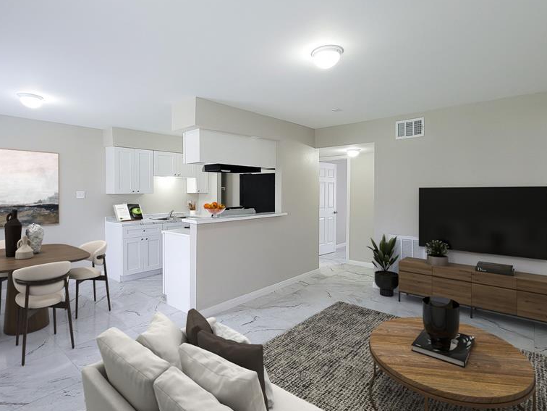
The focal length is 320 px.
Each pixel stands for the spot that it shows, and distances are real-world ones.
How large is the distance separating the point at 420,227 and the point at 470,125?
1.44 metres

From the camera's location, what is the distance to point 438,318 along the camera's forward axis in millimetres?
2121

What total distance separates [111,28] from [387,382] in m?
3.25

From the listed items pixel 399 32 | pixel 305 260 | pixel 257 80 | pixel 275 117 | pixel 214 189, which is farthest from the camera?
pixel 214 189

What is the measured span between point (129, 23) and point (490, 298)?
439 centimetres

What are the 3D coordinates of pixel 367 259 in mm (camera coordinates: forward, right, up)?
(6580, 1849, -1052)

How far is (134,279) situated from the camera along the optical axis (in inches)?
209

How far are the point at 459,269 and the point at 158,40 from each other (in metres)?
4.01

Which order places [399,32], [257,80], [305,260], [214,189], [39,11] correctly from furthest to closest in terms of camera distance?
[214,189]
[305,260]
[257,80]
[399,32]
[39,11]

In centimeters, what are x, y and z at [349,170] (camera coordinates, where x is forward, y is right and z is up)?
(684, 156, 74)

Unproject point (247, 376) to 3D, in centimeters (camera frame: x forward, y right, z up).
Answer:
(125, -10, -65)

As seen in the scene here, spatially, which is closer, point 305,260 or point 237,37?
point 237,37

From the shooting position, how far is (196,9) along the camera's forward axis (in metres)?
1.87

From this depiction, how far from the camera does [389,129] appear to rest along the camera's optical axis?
4.84 meters

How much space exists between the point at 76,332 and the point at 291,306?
246 cm

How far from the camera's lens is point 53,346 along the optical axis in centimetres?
296

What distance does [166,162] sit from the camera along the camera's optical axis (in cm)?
606

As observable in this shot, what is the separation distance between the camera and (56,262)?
114 inches

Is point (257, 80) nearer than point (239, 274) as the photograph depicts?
Yes

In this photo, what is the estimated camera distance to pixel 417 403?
236 cm

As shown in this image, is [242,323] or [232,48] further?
[242,323]

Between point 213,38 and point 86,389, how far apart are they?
88.4 inches

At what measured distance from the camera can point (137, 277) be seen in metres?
5.39
